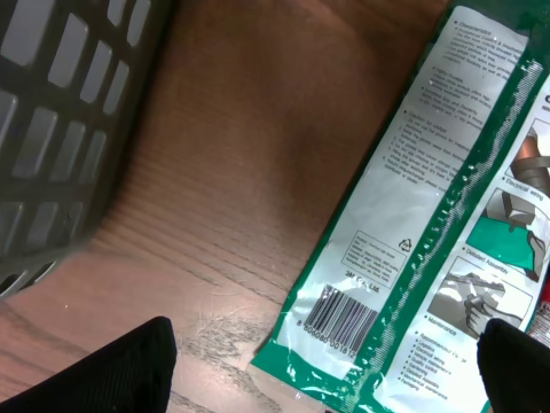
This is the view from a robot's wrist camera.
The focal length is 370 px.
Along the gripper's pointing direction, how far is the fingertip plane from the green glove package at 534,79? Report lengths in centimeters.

16.4

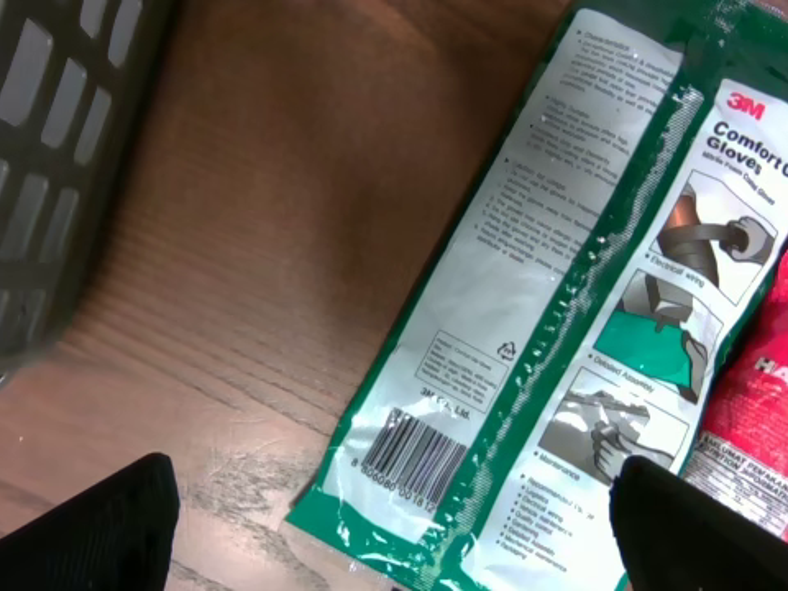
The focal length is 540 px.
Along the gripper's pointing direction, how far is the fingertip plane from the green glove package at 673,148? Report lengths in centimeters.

15.6

